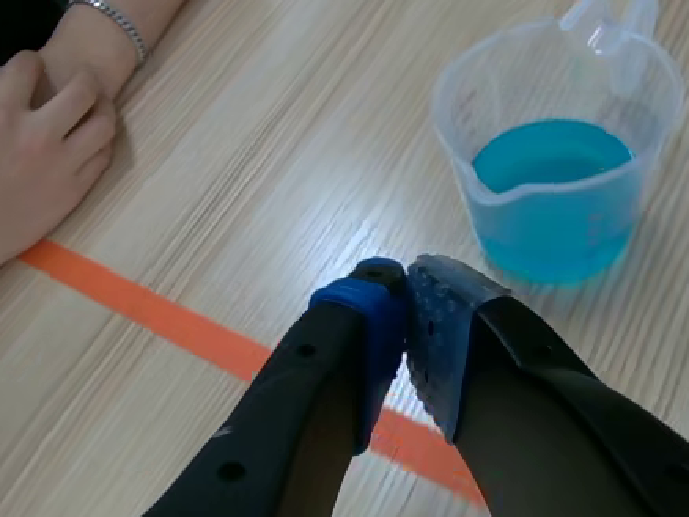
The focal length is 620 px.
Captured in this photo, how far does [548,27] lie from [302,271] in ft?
0.549

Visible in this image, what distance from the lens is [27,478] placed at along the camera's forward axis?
0.309 m

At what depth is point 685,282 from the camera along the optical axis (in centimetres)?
27.1

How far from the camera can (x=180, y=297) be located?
34.5 centimetres

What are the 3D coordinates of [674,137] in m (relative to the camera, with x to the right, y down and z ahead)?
(0.171, -0.063, 0.315)

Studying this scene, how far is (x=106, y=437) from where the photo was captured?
12.17 inches

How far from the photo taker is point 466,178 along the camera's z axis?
0.244m

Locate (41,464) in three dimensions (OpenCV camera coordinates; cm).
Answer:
(-15.2, 10.4, 31.1)

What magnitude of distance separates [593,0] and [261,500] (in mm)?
266

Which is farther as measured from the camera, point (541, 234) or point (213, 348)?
point (213, 348)

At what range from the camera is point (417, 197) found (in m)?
0.338

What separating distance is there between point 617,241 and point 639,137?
4.6 centimetres

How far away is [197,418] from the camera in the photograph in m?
0.301

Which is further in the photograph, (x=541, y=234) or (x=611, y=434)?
(x=541, y=234)

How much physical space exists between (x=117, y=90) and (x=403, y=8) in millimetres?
215

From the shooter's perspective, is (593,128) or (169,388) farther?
(169,388)

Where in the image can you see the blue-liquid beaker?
(557,168)

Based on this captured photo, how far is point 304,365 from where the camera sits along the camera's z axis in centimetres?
8.8
